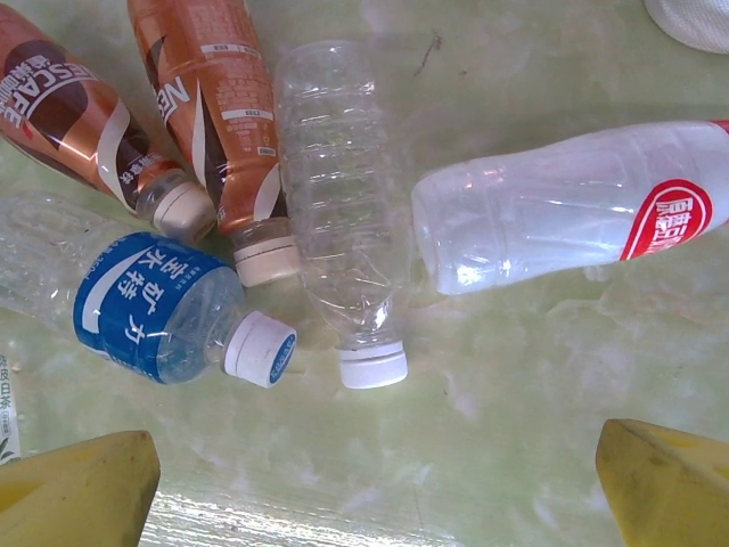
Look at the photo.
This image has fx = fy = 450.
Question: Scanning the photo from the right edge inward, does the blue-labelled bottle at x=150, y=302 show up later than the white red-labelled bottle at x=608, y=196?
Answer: yes

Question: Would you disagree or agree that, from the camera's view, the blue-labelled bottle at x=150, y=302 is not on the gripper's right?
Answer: agree

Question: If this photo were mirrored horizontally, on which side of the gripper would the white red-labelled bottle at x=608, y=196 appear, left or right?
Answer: left

